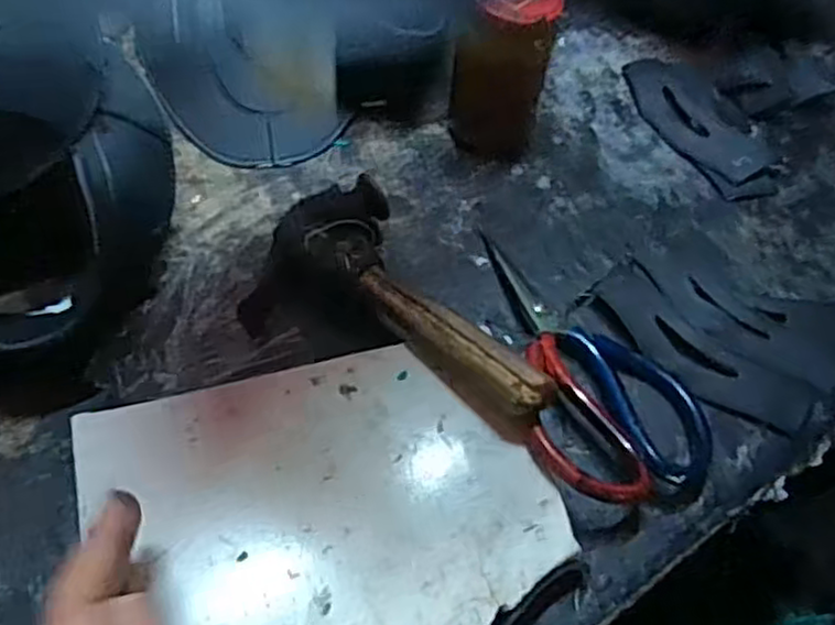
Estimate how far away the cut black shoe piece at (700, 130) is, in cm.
55.7
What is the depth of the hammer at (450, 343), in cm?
42.9
